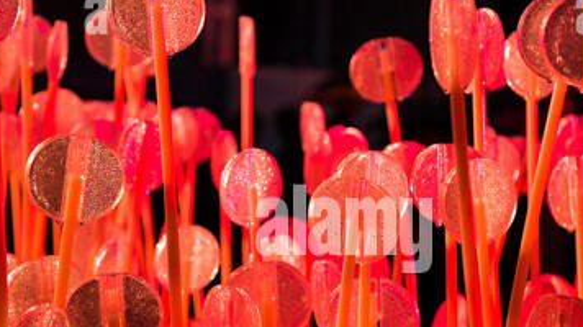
Prompt: Estimate the distance that separates the translucent red disc @ 89,170 and the spot at pixel 280,236.
Response: Approx. 27.5 cm

Prompt: Which of the spot at pixel 74,293 or the spot at pixel 280,236 is the shorter distance from the camera?
Response: The spot at pixel 74,293

Prompt: Looking at this photo, what's the depth of the translucent red disc @ 89,170?
Response: Approx. 113.3 cm

